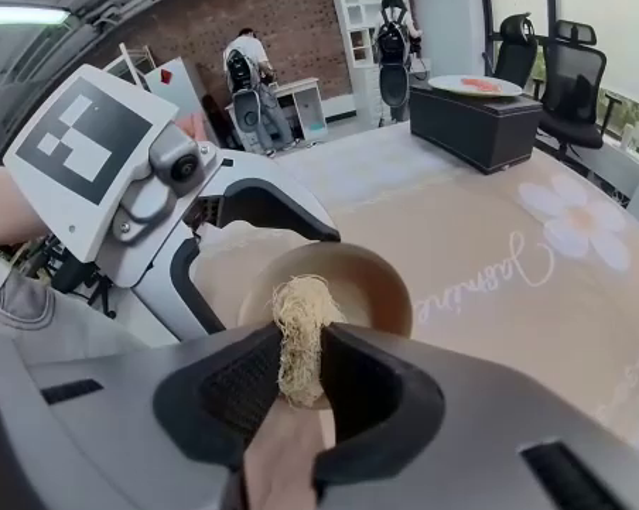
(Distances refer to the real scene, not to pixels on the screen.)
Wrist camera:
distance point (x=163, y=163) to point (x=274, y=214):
94 mm
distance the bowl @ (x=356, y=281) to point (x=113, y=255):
163 mm
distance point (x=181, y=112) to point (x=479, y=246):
2932 mm
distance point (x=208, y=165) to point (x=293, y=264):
93 mm
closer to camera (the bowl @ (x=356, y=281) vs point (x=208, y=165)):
point (x=208, y=165)
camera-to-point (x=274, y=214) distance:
167 mm
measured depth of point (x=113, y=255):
89 mm
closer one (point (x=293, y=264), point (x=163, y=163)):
point (x=163, y=163)
